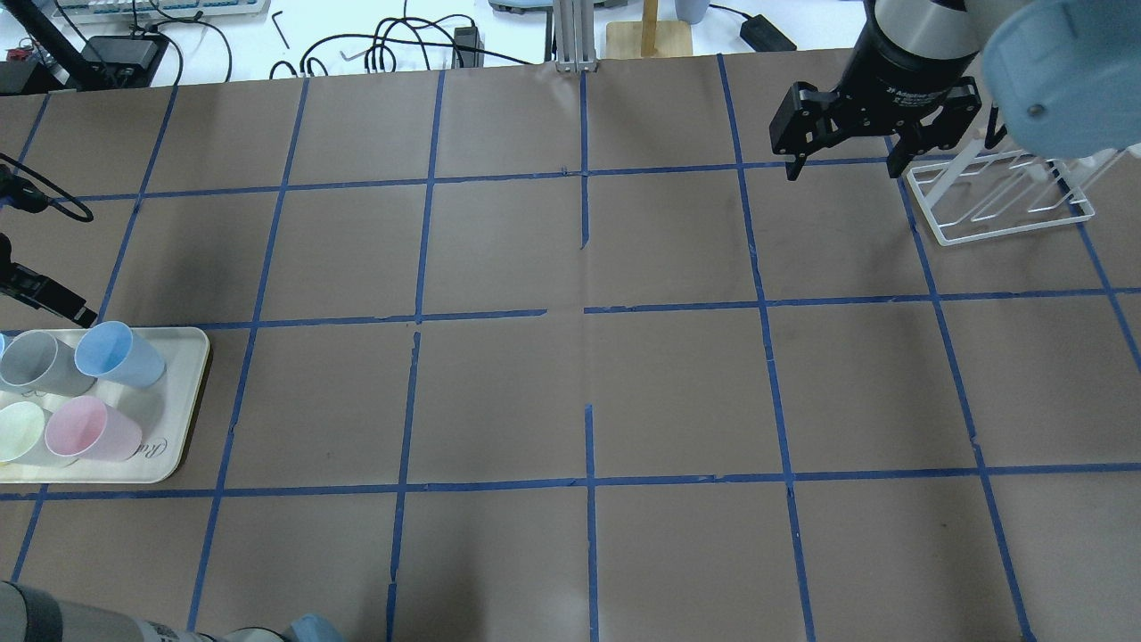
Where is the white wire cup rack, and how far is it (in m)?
(966, 199), 0.919 m
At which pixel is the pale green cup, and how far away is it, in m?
(22, 423), 0.806 m
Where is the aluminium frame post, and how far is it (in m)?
(575, 46), 1.019 m
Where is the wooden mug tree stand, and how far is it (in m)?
(649, 37), 1.146 m
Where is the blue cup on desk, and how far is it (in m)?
(692, 12), 1.177 m
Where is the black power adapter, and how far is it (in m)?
(757, 31), 1.162 m
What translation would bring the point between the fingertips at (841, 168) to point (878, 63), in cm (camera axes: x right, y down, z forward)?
-4.0, -3.4, -15.2
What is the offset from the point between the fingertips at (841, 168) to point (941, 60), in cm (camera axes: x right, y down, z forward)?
-0.9, -2.8, -17.1
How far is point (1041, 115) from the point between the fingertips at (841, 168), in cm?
30.8
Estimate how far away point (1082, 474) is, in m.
0.761
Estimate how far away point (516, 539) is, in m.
0.762
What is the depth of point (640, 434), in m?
0.805
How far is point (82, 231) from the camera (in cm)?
99.1
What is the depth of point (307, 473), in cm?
80.7
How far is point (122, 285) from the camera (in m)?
0.947
